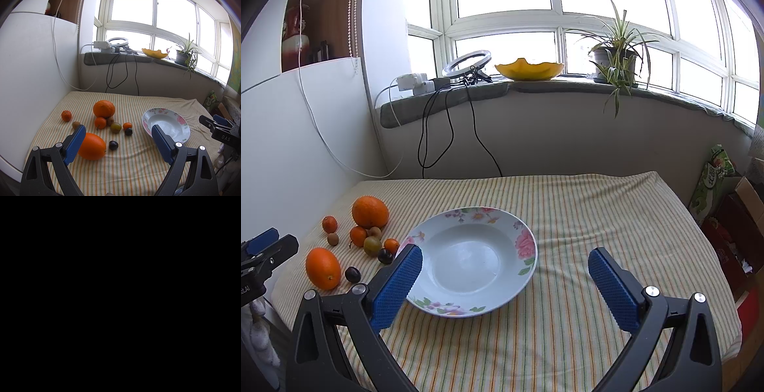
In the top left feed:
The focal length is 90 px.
Q: What distance is there between the tangerine at pixel (66, 115) and point (170, 46)? Use a full sentence.
A: The 3D distance between the tangerine at pixel (66, 115) and point (170, 46) comes to 1.505 meters.
Q: Find the distance between point (154, 75) and the green plum at pixel (115, 127). Use a full sentence.
A: A string stretched from point (154, 75) to the green plum at pixel (115, 127) would measure 0.446 meters.
Q: Guess how far the empty floral plate at pixel (179, 118) is from the lens. Use a full sentence.
A: The camera sees the empty floral plate at pixel (179, 118) at a depth of 0.290 meters.
Q: Point (163, 47) or point (132, 139): which one is nearer the camera? Use a full sentence.
A: Between point (163, 47) and point (132, 139), the one that comes first in depth is point (132, 139).
